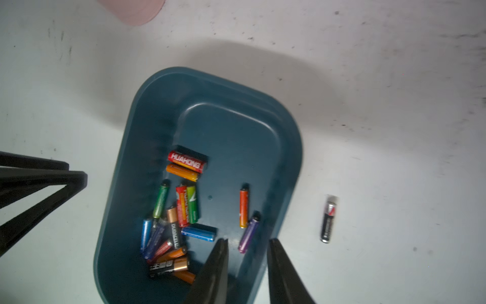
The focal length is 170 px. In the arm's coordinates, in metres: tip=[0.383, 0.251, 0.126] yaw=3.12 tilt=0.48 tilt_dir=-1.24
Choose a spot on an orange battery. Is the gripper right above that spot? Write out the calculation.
Orange battery: at (243, 207)
Going straight down, the gripper lands at: (260, 194)
Error right in the image ≈ -0.019 m
Error up in the image ≈ -0.013 m
Image right, in the arm's axes = (cos(yaw), sin(yaw)) = (cos(3.12), sin(3.12)) = (-1.000, 0.022)
Image up, in the arm's axes = (-sin(yaw), cos(yaw)) = (-0.022, -1.000)
Move = error right × image right + error up × image up = -0.019 × (-1.000, 0.022) + (-0.013) × (-0.022, -1.000) = (0.019, 0.013) m
New position = tip + move = (0.383, 0.251) + (0.019, 0.013) = (0.402, 0.264) m
Distance to move = √(0.019² + 0.013²) = 0.023 m
Lined up (within 0.02 m)? 0.023 ≥ 0.02, so no
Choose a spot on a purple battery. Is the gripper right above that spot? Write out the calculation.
Purple battery: at (248, 231)
Going straight down, the gripper lands at: (260, 194)
Error right in the image ≈ -0.013 m
Error up in the image ≈ -0.040 m
Image right, in the arm's axes = (cos(yaw), sin(yaw)) = (cos(3.12), sin(3.12)) = (-1.000, 0.022)
Image up, in the arm's axes = (-sin(yaw), cos(yaw)) = (-0.022, -1.000)
Move = error right × image right + error up × image up = -0.013 × (-1.000, 0.022) + (-0.040) × (-0.022, -1.000) = (0.014, 0.040) m
New position = tip + move = (0.383, 0.251) + (0.014, 0.040) = (0.397, 0.291) m
Distance to move = √(0.014² + 0.040²) = 0.042 m
Lined up (within 0.02 m)? 0.042 ≥ 0.02, so no
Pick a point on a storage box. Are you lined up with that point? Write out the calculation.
Storage box: at (236, 124)
Going straight down, the gripper lands at: (260, 194)
Error right in the image ≈ -0.030 m
Error up in the image ≈ 0.080 m
Image right, in the arm's axes = (cos(yaw), sin(yaw)) = (cos(3.12), sin(3.12)) = (-1.000, 0.022)
Image up, in the arm's axes = (-sin(yaw), cos(yaw)) = (-0.022, -1.000)
Move = error right × image right + error up × image up = -0.030 × (-1.000, 0.022) + 0.080 × (-0.022, -1.000) = (0.028, -0.081) m
New position = tip + move = (0.383, 0.251) + (0.028, -0.081) = (0.411, 0.170) m
Distance to move = √(0.028² + (-0.081)²) = 0.086 m
Lined up (within 0.02 m)? 0.086 ≥ 0.02, so no
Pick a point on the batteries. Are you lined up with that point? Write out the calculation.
Batteries: at (182, 207)
Going straight down, the gripper lands at: (260, 194)
Error right in the image ≈ -0.096 m
Error up in the image ≈ -0.017 m
Image right, in the arm's axes = (cos(yaw), sin(yaw)) = (cos(3.12), sin(3.12)) = (-1.000, 0.022)
Image up, in the arm's axes = (-sin(yaw), cos(yaw)) = (-0.022, -1.000)
Move = error right × image right + error up × image up = -0.096 × (-1.000, 0.022) + (-0.017) × (-0.022, -1.000) = (0.096, 0.015) m
New position = tip + move = (0.383, 0.251) + (0.096, 0.015) = (0.479, 0.266) m
Distance to move = √(0.096² + 0.015²) = 0.097 m
Lined up (within 0.02 m)? 0.097 ≥ 0.02, so no
